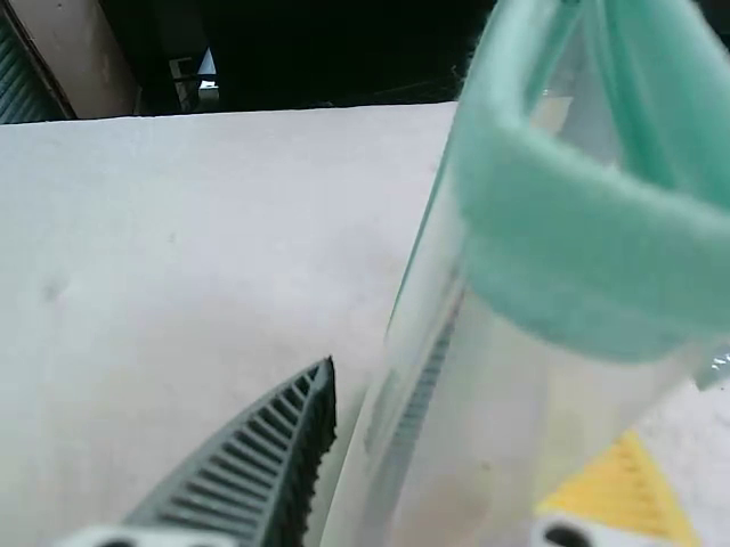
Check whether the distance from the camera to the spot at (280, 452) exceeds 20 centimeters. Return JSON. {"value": false}
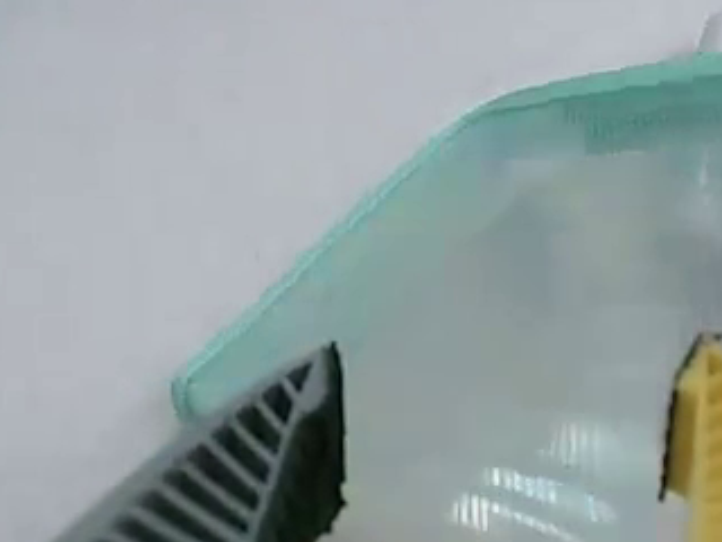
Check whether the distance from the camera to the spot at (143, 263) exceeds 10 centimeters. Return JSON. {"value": true}
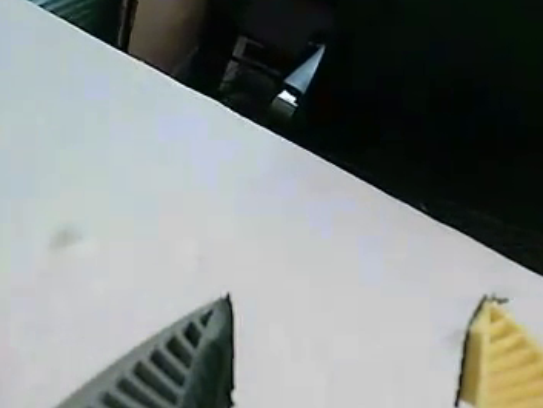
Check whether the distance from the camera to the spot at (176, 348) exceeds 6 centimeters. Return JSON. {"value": true}
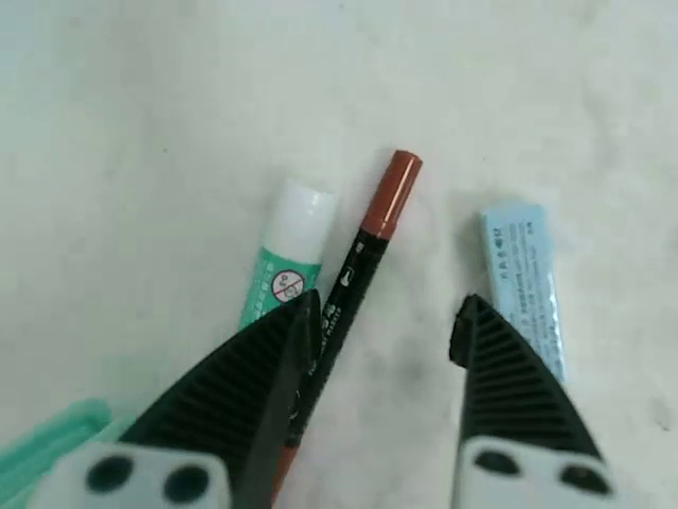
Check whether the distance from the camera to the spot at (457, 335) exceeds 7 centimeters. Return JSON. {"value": true}
